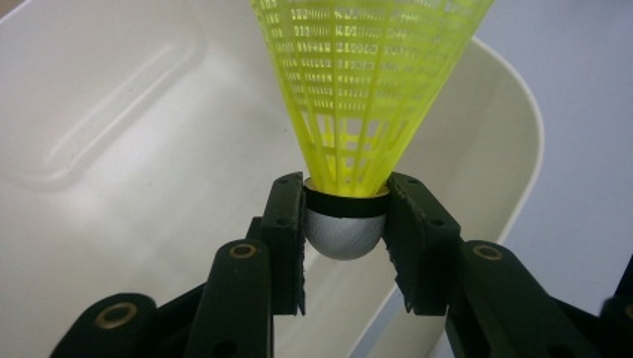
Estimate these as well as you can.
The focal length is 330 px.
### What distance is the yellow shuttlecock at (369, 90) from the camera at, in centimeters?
About 6.7 cm

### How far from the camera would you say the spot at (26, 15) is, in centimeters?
About 18.5 cm

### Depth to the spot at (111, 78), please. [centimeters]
About 24.5 cm

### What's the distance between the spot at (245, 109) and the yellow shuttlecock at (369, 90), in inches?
About 8.2 in

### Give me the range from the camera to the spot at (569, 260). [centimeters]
About 24.5 cm

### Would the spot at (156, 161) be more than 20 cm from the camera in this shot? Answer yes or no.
Yes

